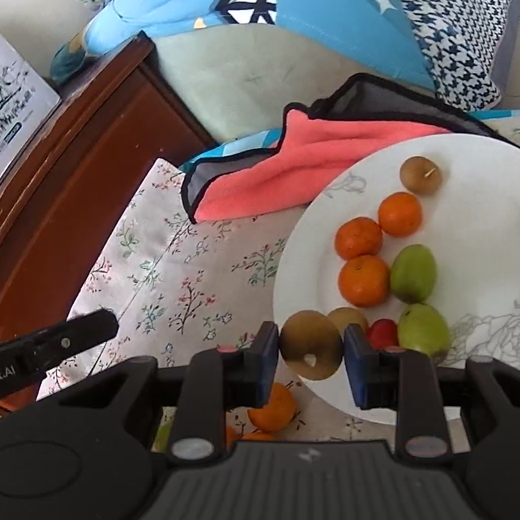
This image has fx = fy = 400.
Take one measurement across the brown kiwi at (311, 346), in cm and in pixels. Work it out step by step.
Real size: about 2.6 cm
Endpoints: (311, 310), (311, 380)
Size in pixels = 380 - 310 = 70 px
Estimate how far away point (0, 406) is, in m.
0.322
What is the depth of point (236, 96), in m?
0.446
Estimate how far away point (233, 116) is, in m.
0.482
